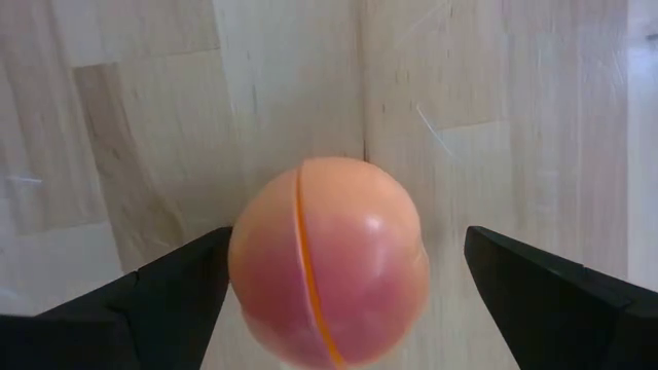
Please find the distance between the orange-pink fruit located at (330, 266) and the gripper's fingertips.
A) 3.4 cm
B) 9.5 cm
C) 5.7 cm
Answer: A
